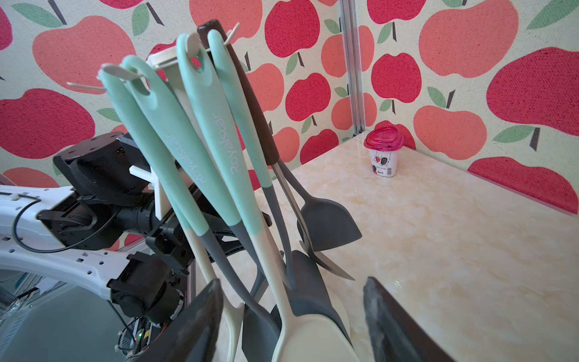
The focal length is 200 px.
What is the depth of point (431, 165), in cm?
55.7
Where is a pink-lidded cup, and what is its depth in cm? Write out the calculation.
Position in the image: (383, 150)
Edges: (379, 128), (395, 175)
Size in the image = sqrt((395 - 379)^2 + (175 - 128)^2) = 50 px
Actual size ≈ 12.8 cm
Distance = focal length * actual size / size in the image = 200 * 12.8 / 50 = 51.2 cm
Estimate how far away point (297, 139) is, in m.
0.775
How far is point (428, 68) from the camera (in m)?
0.518
